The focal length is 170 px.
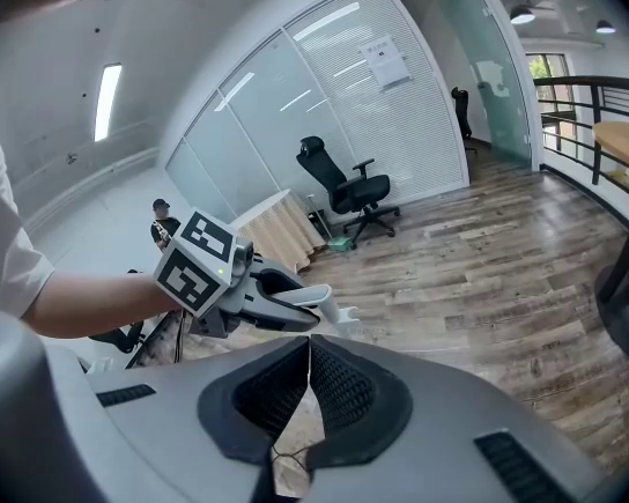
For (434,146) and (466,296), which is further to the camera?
(434,146)

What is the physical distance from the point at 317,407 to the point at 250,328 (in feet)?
3.084

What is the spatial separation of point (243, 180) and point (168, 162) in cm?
189.5

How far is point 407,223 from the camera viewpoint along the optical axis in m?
1.560

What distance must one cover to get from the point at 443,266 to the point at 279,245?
1290mm

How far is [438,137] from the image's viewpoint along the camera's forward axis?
1338 mm

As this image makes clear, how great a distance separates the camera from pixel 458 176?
4.881 ft

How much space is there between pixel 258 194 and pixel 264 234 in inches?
50.21

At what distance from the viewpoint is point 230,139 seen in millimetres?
1989

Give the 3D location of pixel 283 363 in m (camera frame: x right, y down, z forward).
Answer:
(-0.016, 0.059, 0.081)

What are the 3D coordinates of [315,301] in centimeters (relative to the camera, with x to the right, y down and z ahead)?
(0.1, 6.1, 21.1)

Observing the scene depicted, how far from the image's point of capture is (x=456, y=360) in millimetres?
591

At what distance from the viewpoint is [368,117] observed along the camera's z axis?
1.454m

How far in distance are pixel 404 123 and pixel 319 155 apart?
36.02 inches

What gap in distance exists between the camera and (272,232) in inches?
58.41

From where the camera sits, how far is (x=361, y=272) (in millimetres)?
1381

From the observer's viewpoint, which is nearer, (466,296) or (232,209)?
(466,296)

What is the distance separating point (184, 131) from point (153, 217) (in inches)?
66.41

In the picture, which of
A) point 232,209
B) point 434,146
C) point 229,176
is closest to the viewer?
point 434,146

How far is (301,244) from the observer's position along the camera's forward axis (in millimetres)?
1656

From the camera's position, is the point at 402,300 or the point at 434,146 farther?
the point at 434,146

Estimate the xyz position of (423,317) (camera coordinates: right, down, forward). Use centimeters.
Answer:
(60.0, 36.3, 84.3)

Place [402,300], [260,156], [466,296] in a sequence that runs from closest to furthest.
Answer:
[466,296]
[402,300]
[260,156]
